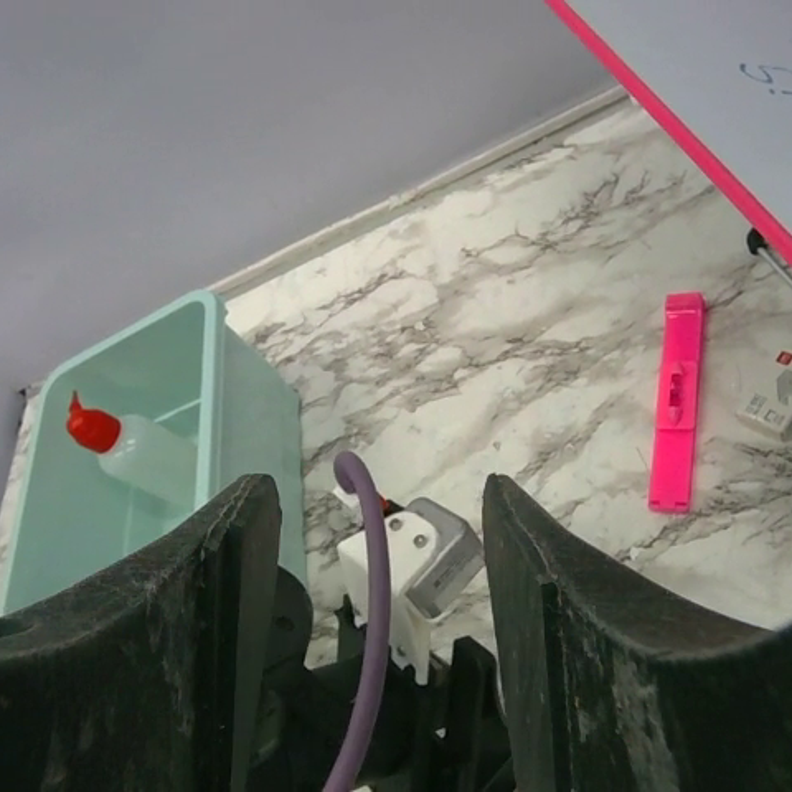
To center on the pink strip at (678, 383), the arm must translate right.
In the pointing direction, the distance still to close between the jaws and the pink strip at (678, 383) is 237 mm.
